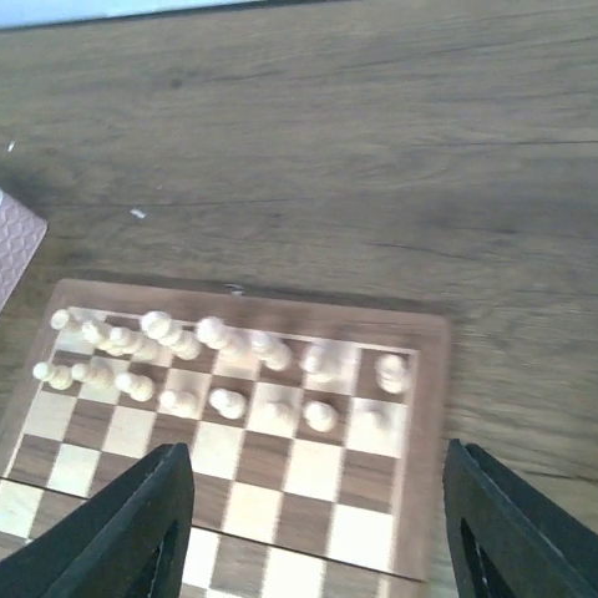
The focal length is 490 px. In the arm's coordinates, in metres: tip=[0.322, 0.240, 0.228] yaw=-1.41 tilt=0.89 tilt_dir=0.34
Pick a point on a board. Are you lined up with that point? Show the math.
Board: pixel (345, 498)
Spot straight below the gripper: (391, 506)
Gap right in the picture ≈ -0.025 m
Gap up in the picture ≈ 0.004 m
Picture right, in the arm's axes = (cos(yaw), sin(yaw)) = (cos(-1.41), sin(-1.41)) = (0.160, -0.987)
Picture up, in the arm's axes = (-sin(yaw), cos(yaw)) = (0.987, 0.160)
Move = gap right · picture right + gap up · picture up = -0.025 · (0.160, -0.987) + 0.004 · (0.987, 0.160) = (0.000, 0.025) m
New position = tip + move = (0.322, 0.240) + (0.000, 0.025) = (0.322, 0.265) m
Length of the move = √(0.000² + 0.025²) = 0.025 m
Lined up (within 0.02 m)? 0.025 ≥ 0.02, so no
